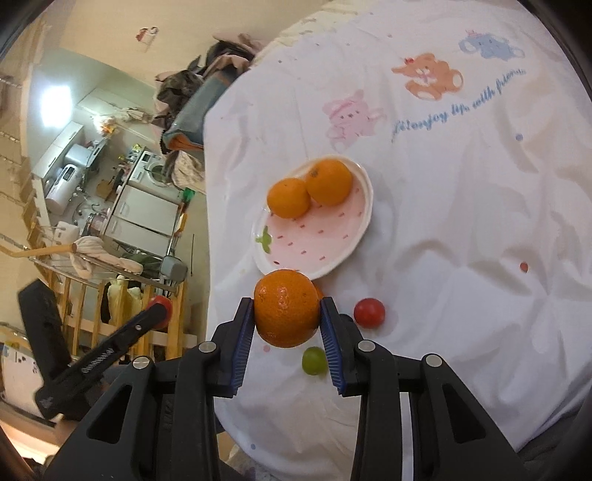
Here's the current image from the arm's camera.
the spot at pixel (263, 164) range from camera - 0.441 m.
small red tomato position in the image - (369, 313)
the spot at pixel (202, 270) distance from the wooden rack located at (97, 314) - 1.006 m.
camera-to-spot at pixel (160, 272) distance - 2.094 m.
pixel of the green grape - (315, 361)
the white cloth located at (463, 222) depth (from camera) - 0.169 m.
